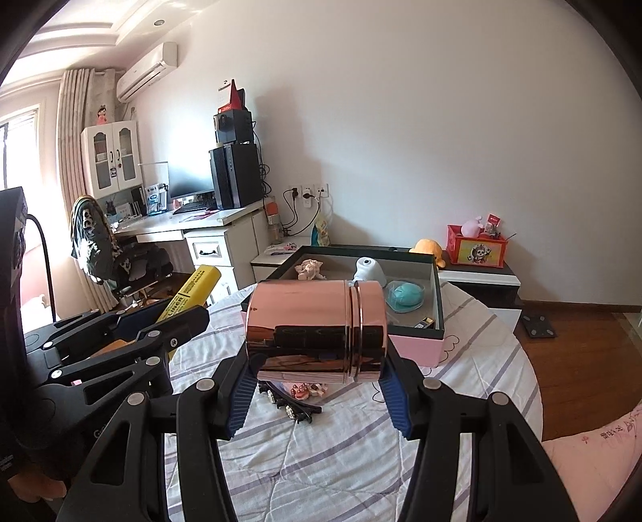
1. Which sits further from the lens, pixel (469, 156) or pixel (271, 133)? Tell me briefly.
That would be pixel (271, 133).
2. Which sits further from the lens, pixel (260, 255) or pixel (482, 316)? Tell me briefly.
That would be pixel (260, 255).
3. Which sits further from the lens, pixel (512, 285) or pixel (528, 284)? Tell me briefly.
That would be pixel (528, 284).
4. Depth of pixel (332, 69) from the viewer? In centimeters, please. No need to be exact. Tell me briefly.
I'd say 110 centimetres.
